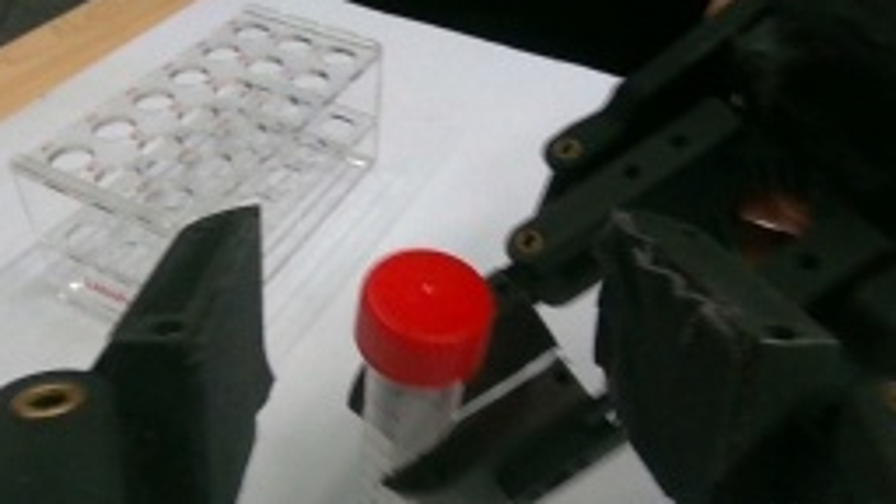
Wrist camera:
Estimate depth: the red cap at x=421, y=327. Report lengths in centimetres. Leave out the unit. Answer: 11.5
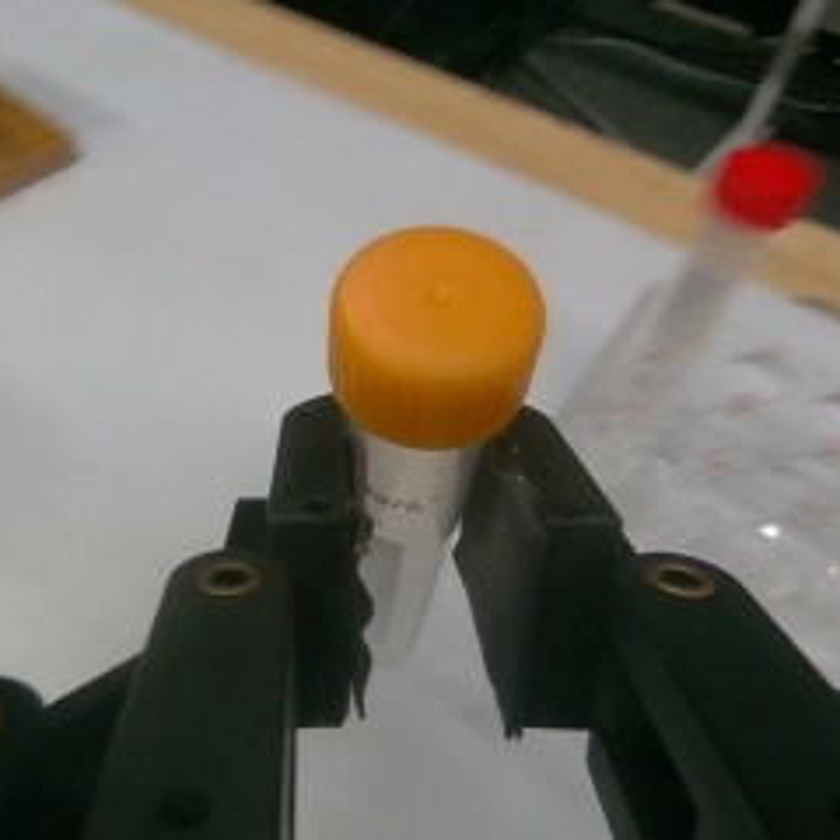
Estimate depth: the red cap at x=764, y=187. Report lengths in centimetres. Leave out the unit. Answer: 17.3
